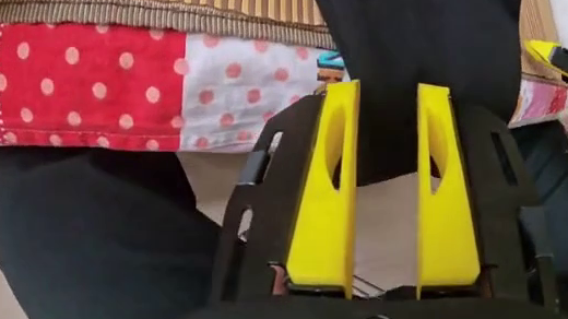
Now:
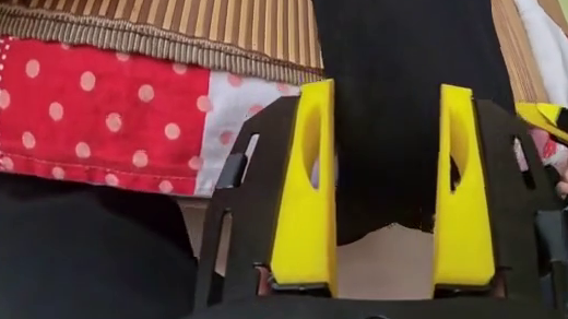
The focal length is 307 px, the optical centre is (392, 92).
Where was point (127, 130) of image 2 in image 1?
[112, 96]
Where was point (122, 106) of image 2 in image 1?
[106, 75]
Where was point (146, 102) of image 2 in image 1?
[127, 68]
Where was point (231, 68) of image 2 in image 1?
[205, 29]
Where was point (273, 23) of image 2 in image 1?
out of view
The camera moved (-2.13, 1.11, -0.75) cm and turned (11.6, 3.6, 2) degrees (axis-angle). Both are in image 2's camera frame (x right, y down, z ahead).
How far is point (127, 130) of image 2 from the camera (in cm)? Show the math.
In image 1: (112, 96)
Lens distortion: too large to triangulate
Depth by eye: about 10.5 cm
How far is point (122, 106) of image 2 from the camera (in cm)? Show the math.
In image 1: (106, 75)
Lens distortion: too large to triangulate
Depth by eye: about 10.4 cm
